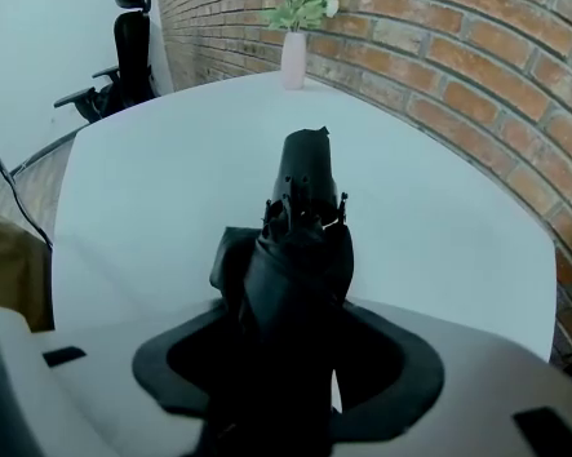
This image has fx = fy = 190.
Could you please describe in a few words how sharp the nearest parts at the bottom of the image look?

Rather blurry and soft.

What is the direct line distance between the black folded umbrella near (289, 254) and the spot at (173, 221)? (Unit: cm)

Just about 16.0 centimetres.

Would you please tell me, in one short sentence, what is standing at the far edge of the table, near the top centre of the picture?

It is a slim, pale pink vase holding a plant with green leaves.

I want the one farther from the camera, the spot at (391, 87) or the black folded umbrella near (289, 254).

The spot at (391, 87) is the more distant one.

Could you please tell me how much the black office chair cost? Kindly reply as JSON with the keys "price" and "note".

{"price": null, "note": "The price can't be told from the photo."}

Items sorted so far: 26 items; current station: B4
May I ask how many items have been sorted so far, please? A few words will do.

26 items

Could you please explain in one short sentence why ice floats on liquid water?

Ice floats because it is less dense than liquid water.

